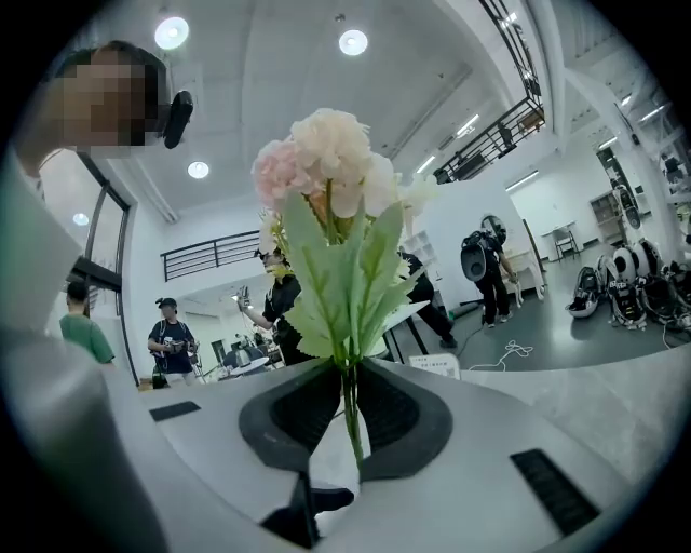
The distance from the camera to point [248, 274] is 12.7 ft.
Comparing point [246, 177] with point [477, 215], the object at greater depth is point [246, 177].
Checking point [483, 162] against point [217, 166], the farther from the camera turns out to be point [217, 166].
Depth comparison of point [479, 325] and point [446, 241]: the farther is point [446, 241].
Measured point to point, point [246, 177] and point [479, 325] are 23.1 ft apart.
